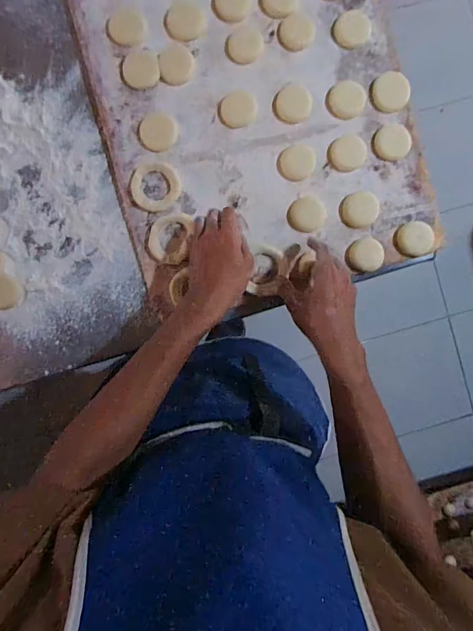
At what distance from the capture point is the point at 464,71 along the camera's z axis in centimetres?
150.6

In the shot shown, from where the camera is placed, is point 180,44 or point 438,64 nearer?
point 180,44

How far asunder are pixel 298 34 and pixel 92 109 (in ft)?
0.994

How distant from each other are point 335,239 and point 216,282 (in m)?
0.200

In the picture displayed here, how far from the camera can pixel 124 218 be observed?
51.2cm

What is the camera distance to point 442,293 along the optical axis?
5.112ft

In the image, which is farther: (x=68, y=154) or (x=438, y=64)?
(x=438, y=64)

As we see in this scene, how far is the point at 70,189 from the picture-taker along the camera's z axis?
51.1 centimetres

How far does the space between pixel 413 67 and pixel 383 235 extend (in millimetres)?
1530

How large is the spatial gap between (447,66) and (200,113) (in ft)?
5.123

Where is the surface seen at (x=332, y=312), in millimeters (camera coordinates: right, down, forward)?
(107, -5, 422)

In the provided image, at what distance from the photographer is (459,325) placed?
151.2 centimetres

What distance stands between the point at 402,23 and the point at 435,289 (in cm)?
111.9

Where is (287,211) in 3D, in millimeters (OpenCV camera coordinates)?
(71, -146, 519)

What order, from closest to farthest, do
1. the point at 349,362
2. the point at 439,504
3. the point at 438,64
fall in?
the point at 349,362 → the point at 439,504 → the point at 438,64

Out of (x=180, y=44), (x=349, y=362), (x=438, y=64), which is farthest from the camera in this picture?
(x=438, y=64)

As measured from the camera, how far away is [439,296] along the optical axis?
5.148ft

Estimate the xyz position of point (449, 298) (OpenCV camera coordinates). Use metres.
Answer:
(0.856, -0.072, 1.542)

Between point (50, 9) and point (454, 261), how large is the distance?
157.2 cm

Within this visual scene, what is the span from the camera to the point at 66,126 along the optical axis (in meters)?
0.505

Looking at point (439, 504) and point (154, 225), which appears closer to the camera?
point (154, 225)

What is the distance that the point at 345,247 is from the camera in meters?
0.526

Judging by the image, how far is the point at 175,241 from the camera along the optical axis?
20.06 inches
